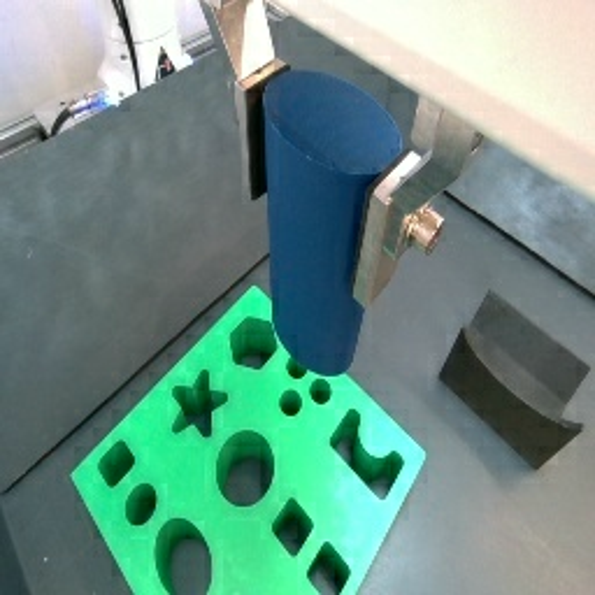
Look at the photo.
<question>distance from camera to the green board located at (303, 442), in inches? Roughly is fine. Don't use digits.</question>
<answer>thirteen inches</answer>
<question>What distance is there between the point at (319, 291) and the point at (470, 538), in inches? Roughly is fine. Don't use digits.</question>
<answer>twelve inches</answer>
<question>farther from camera: the point at (565, 496) or the point at (312, 105)?</question>
<answer>the point at (565, 496)</answer>
<question>Does the point at (289, 486) sit beyond the 6 inches mark from the camera? Write 1 for yes and 0 for no.</question>
<answer>1</answer>
<question>What's nearer the camera in this picture, the point at (194, 138) or the point at (347, 428)?</question>
<answer>the point at (347, 428)</answer>
